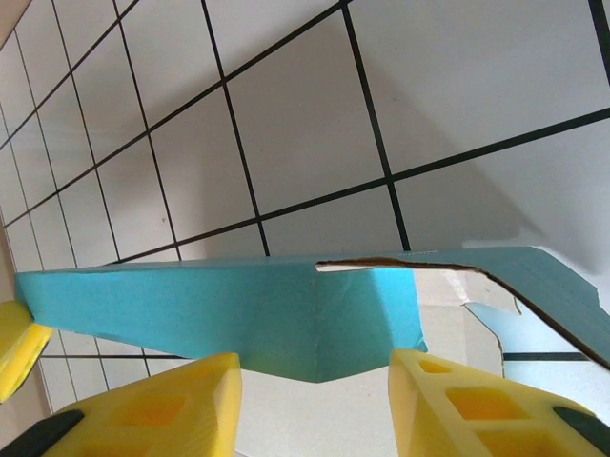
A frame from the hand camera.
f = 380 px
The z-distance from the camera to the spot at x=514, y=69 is 16 cm.
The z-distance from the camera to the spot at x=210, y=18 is 26 cm.
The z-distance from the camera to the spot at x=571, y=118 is 16 cm.
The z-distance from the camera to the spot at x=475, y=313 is 19 cm.
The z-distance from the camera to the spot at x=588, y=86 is 15 cm.
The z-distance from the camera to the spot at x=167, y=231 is 33 cm.
